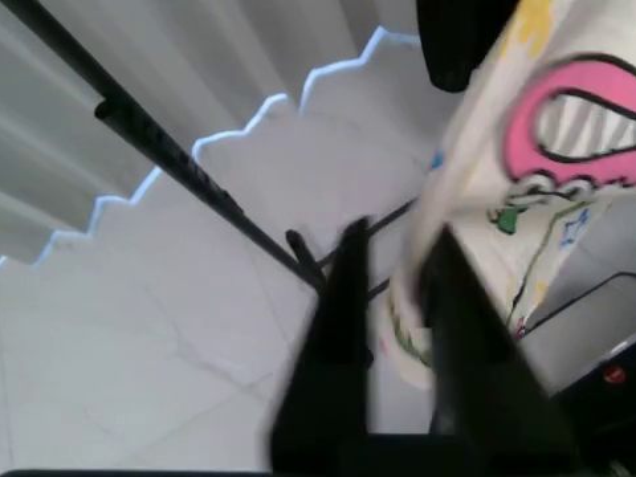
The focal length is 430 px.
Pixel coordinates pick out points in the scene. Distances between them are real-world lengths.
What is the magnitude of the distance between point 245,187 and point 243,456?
0.71 m

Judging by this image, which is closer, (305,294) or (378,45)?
(305,294)

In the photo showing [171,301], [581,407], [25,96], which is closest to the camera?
[581,407]

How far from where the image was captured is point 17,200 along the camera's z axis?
120.5 cm

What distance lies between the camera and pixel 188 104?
1241 mm

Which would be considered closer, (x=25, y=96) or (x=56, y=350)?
(x=25, y=96)

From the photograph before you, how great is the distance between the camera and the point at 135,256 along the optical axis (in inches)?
51.01

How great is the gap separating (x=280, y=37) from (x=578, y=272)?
0.96 m

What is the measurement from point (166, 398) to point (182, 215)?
510 millimetres

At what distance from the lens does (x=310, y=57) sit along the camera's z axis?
4.192 feet

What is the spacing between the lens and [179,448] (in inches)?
41.21

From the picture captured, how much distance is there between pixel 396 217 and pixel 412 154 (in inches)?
7.85

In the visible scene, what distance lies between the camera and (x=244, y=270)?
118.0cm

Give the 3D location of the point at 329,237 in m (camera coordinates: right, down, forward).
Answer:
(0.033, -0.002, 1.150)

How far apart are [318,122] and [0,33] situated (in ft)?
2.45

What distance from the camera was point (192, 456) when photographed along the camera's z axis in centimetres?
103.0

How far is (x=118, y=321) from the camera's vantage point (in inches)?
48.41

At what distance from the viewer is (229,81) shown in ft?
4.02

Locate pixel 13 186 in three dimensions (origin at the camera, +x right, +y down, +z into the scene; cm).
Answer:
(-78.4, -13.6, 117.8)

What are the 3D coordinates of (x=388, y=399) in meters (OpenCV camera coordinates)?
(0.159, 0.359, 0.946)

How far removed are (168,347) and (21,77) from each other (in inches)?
27.90

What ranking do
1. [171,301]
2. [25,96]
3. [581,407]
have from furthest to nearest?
[171,301]
[25,96]
[581,407]

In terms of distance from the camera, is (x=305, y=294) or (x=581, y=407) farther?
(x=305, y=294)
